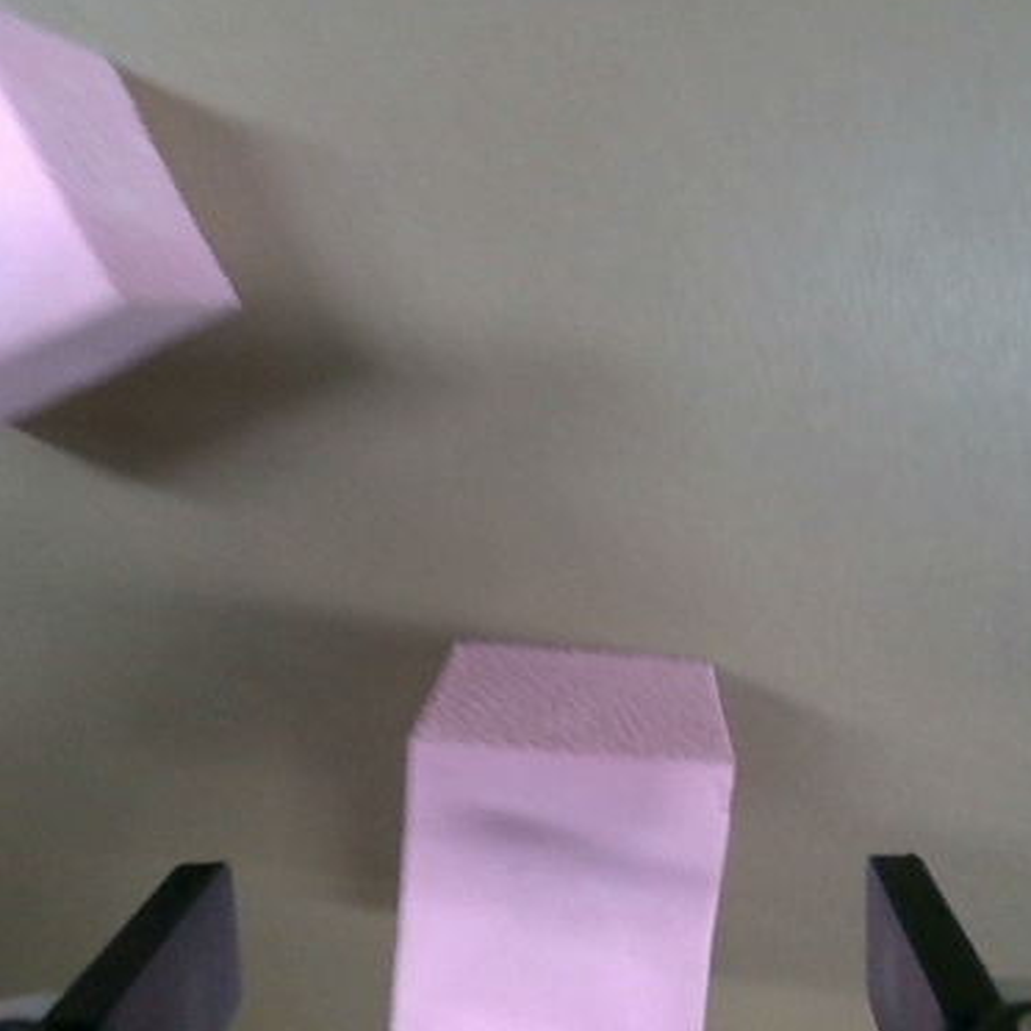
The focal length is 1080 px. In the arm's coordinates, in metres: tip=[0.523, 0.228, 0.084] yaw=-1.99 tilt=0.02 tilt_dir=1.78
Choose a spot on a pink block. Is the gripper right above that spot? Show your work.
Pink block: pixel (572, 774)
Going straight down, the gripper lands at: (566, 784)
Error right in the picture ≈ 0.001 m
Error up in the picture ≈ 0.001 m
Picture right, in the arm's axes = (cos(yaw), sin(yaw)) = (cos(-1.99), sin(-1.99)) = (-0.407, -0.913)
Picture up, in the arm's axes = (-sin(yaw), cos(yaw)) = (0.913, -0.407)
Move = error right × picture right + error up × picture up = 0.001 × (-0.407, -0.913) + 0.001 × (0.913, -0.407) = (0.001, -0.001) m
Target = tip + move = (0.523, 0.228) + (0.001, -0.001) = (0.524, 0.227) m
Distance to move = √(0.001² + (-0.001)²) = 0.001 m
Lined up (within 0.02 m)? 0.001 < 0.02, so yes
